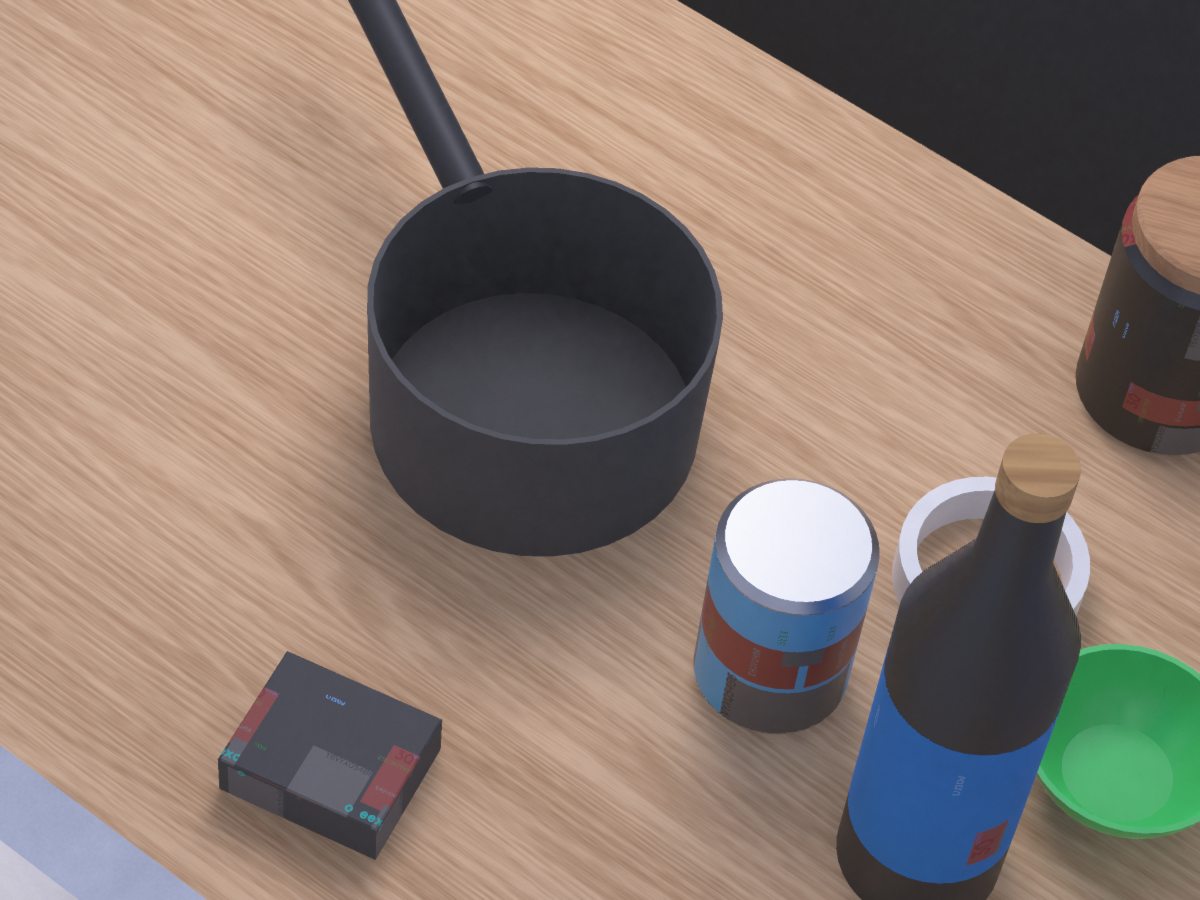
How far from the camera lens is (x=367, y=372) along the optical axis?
1.542 meters

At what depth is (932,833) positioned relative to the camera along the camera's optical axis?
1312 mm

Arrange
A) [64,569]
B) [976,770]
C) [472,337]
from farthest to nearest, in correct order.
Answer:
[472,337] > [64,569] > [976,770]

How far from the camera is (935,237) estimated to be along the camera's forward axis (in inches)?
63.88

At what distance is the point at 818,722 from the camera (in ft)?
4.697

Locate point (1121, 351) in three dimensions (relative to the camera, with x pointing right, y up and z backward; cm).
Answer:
(25.6, 4.8, -150.1)

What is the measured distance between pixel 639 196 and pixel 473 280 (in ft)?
0.356

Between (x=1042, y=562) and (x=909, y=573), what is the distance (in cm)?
27.6

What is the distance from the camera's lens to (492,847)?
138.6 cm

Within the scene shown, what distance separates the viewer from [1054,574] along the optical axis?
121.4cm

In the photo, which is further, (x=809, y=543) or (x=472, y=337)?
(x=472, y=337)

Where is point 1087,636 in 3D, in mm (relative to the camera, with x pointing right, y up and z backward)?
(236, -90, -1478)

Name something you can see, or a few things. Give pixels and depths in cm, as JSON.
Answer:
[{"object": "box", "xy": [330, 754], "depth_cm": 137.6}, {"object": "can", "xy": [784, 605], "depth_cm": 134.5}]

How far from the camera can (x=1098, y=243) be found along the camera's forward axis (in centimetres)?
197.1

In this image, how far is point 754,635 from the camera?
1.367 metres

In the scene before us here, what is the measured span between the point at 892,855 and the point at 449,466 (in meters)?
0.280

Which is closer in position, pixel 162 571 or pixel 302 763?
pixel 302 763

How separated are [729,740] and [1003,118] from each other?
0.658 metres
